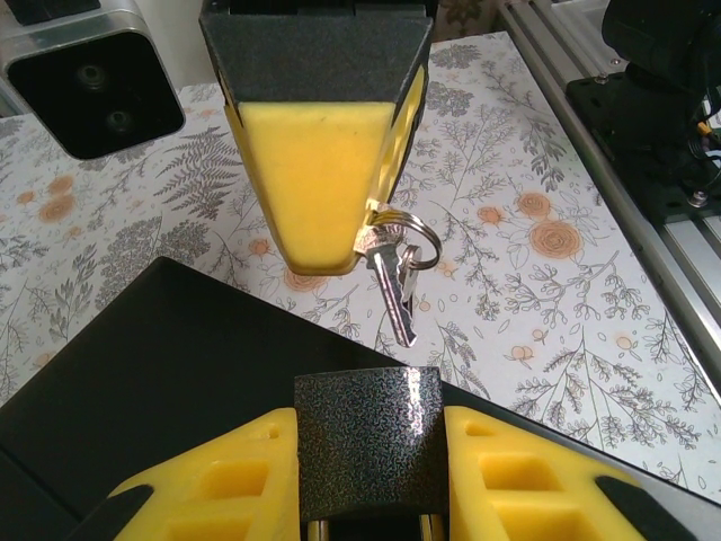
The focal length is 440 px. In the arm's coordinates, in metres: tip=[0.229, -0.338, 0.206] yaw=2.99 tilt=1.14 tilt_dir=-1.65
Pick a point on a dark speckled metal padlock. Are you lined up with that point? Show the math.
Dark speckled metal padlock: at (366, 463)
Going straight down, the gripper lands at: (372, 431)
Offset right in the image ≈ -0.001 m
Offset up in the image ≈ -0.009 m
Image right, in the arm's axes = (cos(yaw), sin(yaw)) = (cos(2.99), sin(2.99)) = (-0.989, 0.151)
Image up, in the arm's axes = (-sin(yaw), cos(yaw)) = (-0.151, -0.989)
Move = offset right · image right + offset up · image up = -0.001 · (-0.989, 0.151) + (-0.009) · (-0.151, -0.989) = (0.002, 0.009) m
Goal = tip + move = (0.229, -0.338) + (0.002, 0.009) = (0.231, -0.329) m
Distance to move = √(0.002² + 0.009²) = 0.009 m
Lined up (within 0.02 m)? 0.009 < 0.02, so yes
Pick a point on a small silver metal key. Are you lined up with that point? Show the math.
Small silver metal key: at (394, 295)
Going straight down, the gripper lands at: (372, 431)
Offset right in the image ≈ 0.007 m
Offset up in the image ≈ 0.029 m
Image right, in the arm's axes = (cos(yaw), sin(yaw)) = (cos(2.99), sin(2.99)) = (-0.989, 0.151)
Image up, in the arm's axes = (-sin(yaw), cos(yaw)) = (-0.151, -0.989)
Move = offset right · image right + offset up · image up = 0.007 · (-0.989, 0.151) + 0.029 · (-0.151, -0.989) = (-0.011, -0.028) m
Goal = tip + move = (0.229, -0.338) + (-0.011, -0.028) = (0.218, -0.366) m
Distance to move = √((-0.011)² + (-0.028)²) = 0.030 m
Lined up (within 0.02 m)? 0.030 ≥ 0.02, so no
